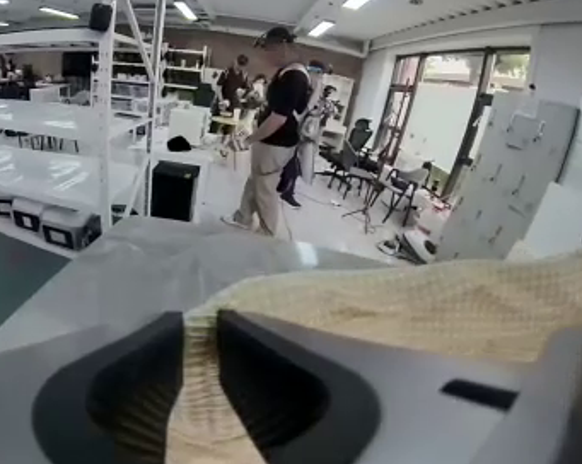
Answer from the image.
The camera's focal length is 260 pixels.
Along the camera's depth axis, how much farther is the spot at column 144, row 171 than the spot at column 215, row 236? Use centimeters. Answer: Around 90cm
Along the camera's depth axis, how much farther is the spot at column 342, row 77 than the spot at column 398, row 70? Use centimeters. Answer: Around 80cm
The spot at column 205, row 214 and the spot at column 168, row 171: which of them is farther from the lens? Answer: The spot at column 205, row 214
